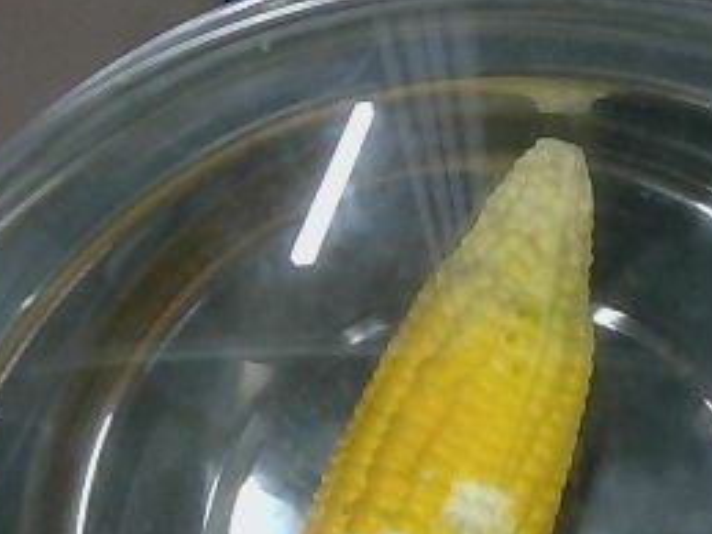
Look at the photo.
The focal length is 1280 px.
1. Pixel (x=64, y=389) — depth? Reply in plain English.
I'd estimate 244 mm.
2. The corn at (x=457, y=488) — depth? Reply in plain English.
The depth is 234 mm.
3. What depth would a depth sensor at the camera report for pixel (x=452, y=521)? Reply in plain English.
Approximately 233 mm.
4. Can you tell me whether pixel (x=694, y=477) or pixel (x=364, y=516) is closer to the camera? Reply in plain English.
Going with pixel (x=364, y=516).
5. What is the distance between the camera and pixel (x=342, y=105)? Reply in plain English.
Estimated at 215 mm.
6. What's the as-the-crow-flies distance from the corn at (x=457, y=488) to pixel (x=452, y=521)? Reply in plain English.
That's roughly 6 mm.
